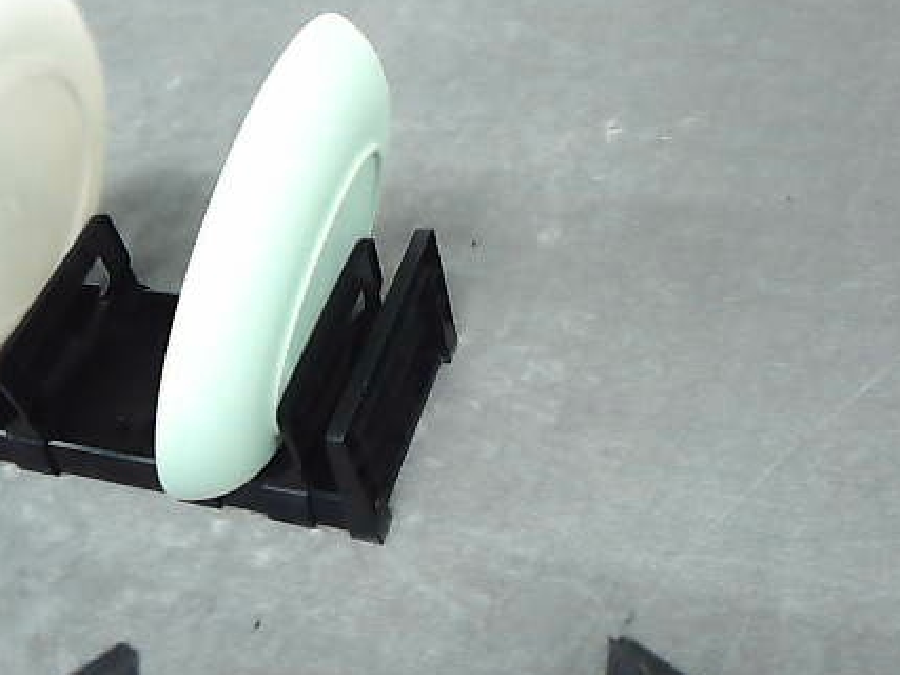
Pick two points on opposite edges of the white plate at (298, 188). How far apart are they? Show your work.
True size ≈ 17.8 cm
Edge pixels: (171, 492), (365, 38)
Size in pixels = √((365 - 171)² + (492 - 38)²) = 494 px
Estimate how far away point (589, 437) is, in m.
0.435
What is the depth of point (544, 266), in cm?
50.3
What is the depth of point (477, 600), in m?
0.400
